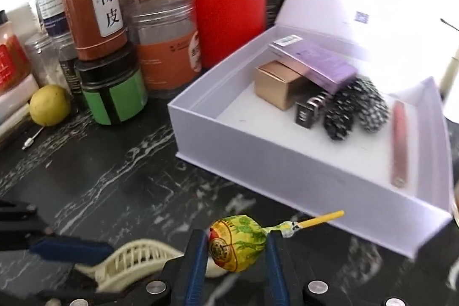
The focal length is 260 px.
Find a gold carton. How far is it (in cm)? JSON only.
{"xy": [281, 83], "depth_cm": 24.8}
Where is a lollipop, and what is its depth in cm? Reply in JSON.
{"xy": [238, 250], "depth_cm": 11.3}
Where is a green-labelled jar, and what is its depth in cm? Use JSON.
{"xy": [111, 91], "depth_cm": 23.8}
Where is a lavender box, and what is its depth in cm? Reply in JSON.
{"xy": [285, 172], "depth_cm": 17.7}
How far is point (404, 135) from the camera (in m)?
0.231
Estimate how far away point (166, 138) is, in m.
0.255
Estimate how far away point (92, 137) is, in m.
0.262
